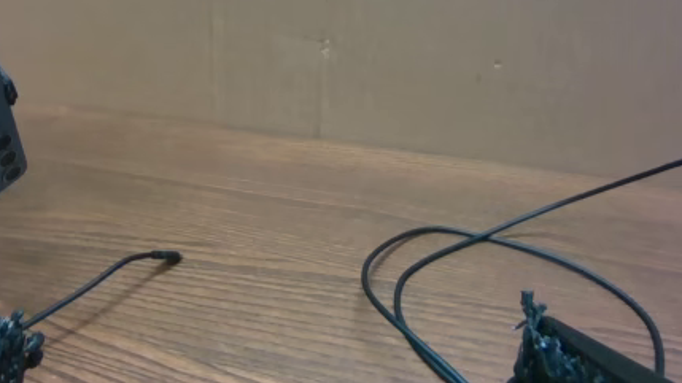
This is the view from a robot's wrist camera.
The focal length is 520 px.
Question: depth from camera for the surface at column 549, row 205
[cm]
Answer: approximately 53.9 centimetres

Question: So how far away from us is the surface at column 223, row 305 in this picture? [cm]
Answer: approximately 37.8 centimetres

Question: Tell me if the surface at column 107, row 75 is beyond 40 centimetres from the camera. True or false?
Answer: true

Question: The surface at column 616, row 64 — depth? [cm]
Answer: approximately 55.9 centimetres

